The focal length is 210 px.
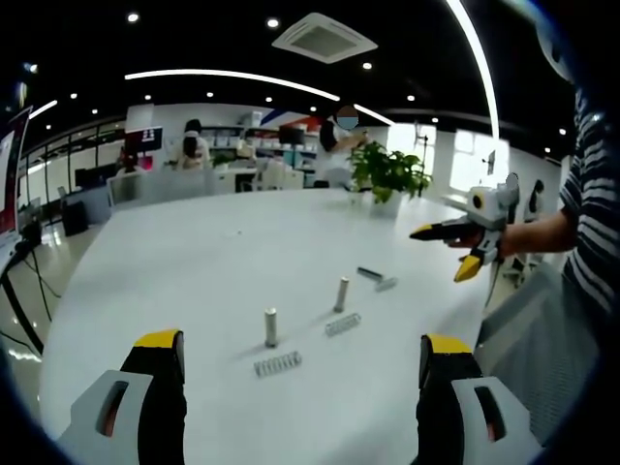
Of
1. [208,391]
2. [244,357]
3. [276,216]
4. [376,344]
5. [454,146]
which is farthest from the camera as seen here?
[454,146]

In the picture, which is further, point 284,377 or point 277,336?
point 277,336

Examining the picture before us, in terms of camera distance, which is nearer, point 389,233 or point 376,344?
point 376,344

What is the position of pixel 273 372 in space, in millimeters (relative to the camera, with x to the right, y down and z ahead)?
(-36, 145, 190)

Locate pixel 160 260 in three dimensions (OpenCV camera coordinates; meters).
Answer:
(-0.330, 0.044, 0.378)

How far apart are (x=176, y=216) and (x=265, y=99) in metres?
5.440

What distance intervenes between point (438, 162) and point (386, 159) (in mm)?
4462

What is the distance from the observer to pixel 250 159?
12.194ft

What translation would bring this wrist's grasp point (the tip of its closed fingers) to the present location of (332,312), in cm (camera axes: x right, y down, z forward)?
(3.6, 4.9, 17.8)

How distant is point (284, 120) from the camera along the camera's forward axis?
5066 mm

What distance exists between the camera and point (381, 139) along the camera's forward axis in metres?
5.028

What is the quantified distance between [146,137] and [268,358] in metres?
3.609

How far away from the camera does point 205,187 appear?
1081mm

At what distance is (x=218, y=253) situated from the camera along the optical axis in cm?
44.0

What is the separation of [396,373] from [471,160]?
5050 millimetres

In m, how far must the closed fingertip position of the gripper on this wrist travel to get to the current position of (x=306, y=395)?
0.111

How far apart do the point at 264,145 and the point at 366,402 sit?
544.9 cm

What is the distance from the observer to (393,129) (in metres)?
4.660

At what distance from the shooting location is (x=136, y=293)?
0.263 m

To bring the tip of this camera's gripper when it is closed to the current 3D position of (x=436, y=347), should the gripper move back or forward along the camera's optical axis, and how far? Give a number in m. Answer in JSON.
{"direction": "back", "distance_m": 0.037}

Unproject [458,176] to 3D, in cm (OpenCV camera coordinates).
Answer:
(344.6, -144.1, 355.7)

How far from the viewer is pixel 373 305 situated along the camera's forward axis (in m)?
0.310

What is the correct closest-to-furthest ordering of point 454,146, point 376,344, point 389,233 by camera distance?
point 376,344 → point 389,233 → point 454,146

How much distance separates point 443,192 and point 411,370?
5.008m

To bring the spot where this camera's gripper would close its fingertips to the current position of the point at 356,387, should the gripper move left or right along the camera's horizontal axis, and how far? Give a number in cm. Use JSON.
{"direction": "right", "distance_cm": 5.0}

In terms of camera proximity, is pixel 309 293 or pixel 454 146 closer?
pixel 309 293

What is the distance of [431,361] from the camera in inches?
2.74
